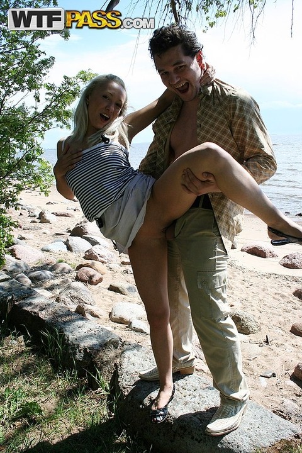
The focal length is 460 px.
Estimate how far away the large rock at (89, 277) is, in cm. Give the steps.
Edge pixels: (76, 272), (102, 280)
True span ~ 32.8 cm
Apparent span = sqrt((102 - 76)**2 + (280 - 272)**2) = 27 px
Distance = focal length * true span / apparent span = 460 * 32.8 / 27 = 558.8 cm
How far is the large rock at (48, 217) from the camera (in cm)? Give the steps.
Edge pixels: (38, 217), (56, 217)
True span ~ 37.7 cm
Apparent span = 56 - 38 = 18 px
Distance = focal length * true span / apparent span = 460 * 37.7 / 18 = 963.4 cm
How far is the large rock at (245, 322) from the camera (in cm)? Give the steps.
Edge pixels: (230, 312), (260, 330)
True span ~ 35.7 cm
Apparent span = sqrt((260 - 230)**2 + (330 - 312)**2) = 35 px
Distance = focal length * true span / apparent span = 460 * 35.7 / 35 = 469.2 cm
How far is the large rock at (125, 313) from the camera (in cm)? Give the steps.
Edge pixels: (109, 314), (145, 314)
True span ~ 36.4 cm
Apparent span = 145 - 109 = 36 px
Distance = focal length * true span / apparent span = 460 * 36.4 / 36 = 465.1 cm
